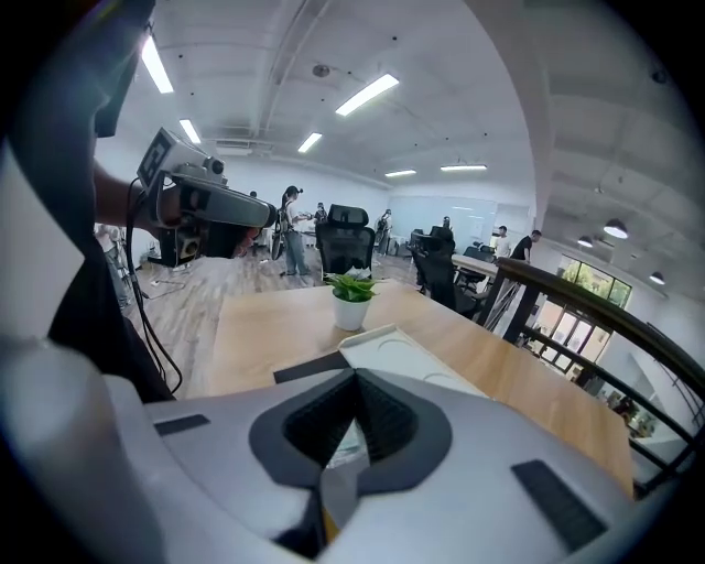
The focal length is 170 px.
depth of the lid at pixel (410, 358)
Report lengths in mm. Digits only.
282
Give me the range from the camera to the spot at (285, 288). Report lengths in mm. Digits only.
2446
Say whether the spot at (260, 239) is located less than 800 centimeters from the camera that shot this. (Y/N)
Y
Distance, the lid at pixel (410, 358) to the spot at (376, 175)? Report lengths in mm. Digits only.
6419
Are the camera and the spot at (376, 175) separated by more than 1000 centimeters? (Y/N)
N
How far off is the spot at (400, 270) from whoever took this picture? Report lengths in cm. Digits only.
426
